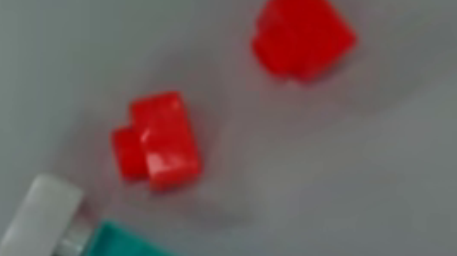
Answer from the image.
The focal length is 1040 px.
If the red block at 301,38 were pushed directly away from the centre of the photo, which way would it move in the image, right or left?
right
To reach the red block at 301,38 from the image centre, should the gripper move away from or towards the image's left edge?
away from
